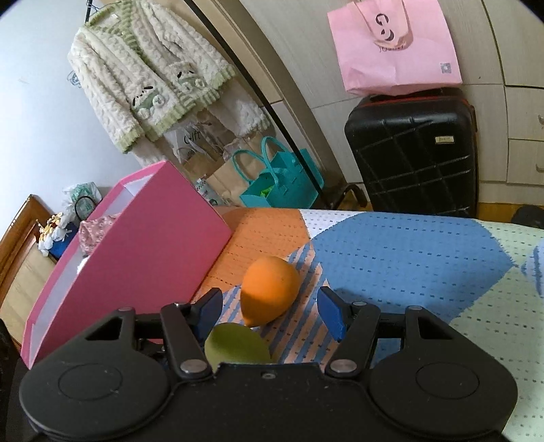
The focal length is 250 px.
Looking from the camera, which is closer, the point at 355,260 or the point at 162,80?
the point at 355,260

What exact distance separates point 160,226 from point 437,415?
230 millimetres

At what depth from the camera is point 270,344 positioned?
0.544 feet

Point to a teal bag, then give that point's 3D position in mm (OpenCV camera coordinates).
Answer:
[282,184], at (56, -190, 912)

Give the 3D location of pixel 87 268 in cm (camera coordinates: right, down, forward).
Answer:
(-14.7, 2.6, 16.7)

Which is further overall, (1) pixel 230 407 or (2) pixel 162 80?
(2) pixel 162 80

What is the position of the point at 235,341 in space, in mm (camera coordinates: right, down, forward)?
(-18, 60, 134)

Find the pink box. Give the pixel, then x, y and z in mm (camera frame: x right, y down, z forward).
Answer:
[153,255], at (-103, 17, 213)

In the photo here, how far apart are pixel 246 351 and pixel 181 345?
0.077 metres

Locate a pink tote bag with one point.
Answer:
[394, 51]

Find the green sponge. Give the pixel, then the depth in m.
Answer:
(238,347), 0.133 m

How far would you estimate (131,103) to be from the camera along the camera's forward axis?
2.423 feet

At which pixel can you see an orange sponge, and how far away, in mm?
(270, 292), 159 mm

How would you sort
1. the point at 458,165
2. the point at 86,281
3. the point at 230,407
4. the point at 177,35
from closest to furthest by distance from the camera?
the point at 230,407, the point at 86,281, the point at 458,165, the point at 177,35

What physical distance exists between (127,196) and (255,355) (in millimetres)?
343

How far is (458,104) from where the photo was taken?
0.405 m

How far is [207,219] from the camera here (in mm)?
254

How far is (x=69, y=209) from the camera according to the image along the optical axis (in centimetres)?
103.5

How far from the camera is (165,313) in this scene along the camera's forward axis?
3.59 inches

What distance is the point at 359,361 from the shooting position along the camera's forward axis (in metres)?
0.056

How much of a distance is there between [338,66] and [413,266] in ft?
2.472

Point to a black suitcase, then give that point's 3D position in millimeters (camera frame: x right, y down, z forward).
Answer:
(411, 153), at (359, -205, 532)

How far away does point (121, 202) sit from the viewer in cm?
35.7
